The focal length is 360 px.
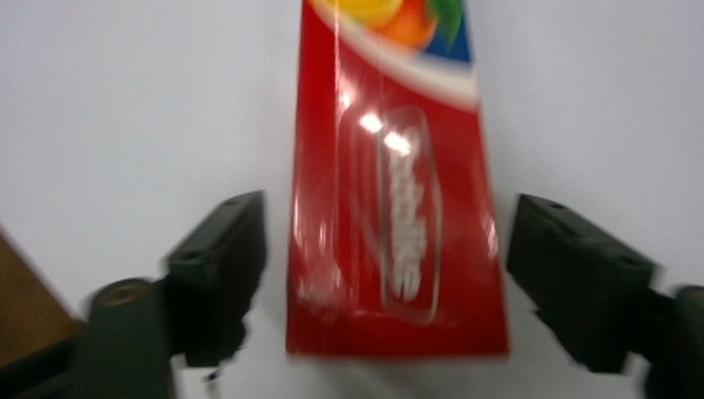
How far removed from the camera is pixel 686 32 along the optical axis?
6.69 inches

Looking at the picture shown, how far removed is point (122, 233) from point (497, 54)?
18.6 cm

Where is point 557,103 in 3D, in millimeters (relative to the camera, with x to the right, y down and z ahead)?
(92, -43, 161)

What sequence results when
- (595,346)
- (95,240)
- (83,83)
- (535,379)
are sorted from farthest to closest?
(83,83)
(95,240)
(535,379)
(595,346)

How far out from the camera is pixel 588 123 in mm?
158

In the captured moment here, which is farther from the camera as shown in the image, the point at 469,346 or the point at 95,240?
the point at 95,240

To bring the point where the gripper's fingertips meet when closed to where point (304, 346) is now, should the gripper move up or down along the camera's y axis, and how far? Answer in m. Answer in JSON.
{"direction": "down", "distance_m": 0.032}

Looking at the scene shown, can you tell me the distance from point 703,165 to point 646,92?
39 millimetres

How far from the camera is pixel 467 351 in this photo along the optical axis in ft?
0.302

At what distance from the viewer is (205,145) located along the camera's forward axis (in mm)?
161

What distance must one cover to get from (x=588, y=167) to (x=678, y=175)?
36mm

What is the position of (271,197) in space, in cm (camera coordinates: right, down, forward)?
(-3.4, -0.1, 15.3)

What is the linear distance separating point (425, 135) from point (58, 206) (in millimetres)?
158

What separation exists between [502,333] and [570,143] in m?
0.102

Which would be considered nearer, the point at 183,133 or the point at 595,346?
the point at 595,346

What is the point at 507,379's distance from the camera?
0.130 metres

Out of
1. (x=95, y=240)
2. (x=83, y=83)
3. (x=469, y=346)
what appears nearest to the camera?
(x=469, y=346)

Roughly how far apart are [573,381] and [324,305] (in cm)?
10.1

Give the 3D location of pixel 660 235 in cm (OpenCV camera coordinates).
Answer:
(12.3, 1.4, 14.3)

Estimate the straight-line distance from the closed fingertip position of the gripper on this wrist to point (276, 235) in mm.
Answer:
54

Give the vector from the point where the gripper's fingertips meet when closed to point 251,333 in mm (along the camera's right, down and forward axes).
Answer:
(-47, 45, 25)

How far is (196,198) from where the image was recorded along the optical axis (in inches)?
6.07

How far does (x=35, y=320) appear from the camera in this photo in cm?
14.2

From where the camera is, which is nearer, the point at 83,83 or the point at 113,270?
the point at 113,270

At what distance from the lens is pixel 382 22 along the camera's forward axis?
10.7 cm

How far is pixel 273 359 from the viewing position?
5.29 inches

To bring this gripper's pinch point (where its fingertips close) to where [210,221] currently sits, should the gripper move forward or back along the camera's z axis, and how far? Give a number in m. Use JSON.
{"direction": "back", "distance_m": 0.031}
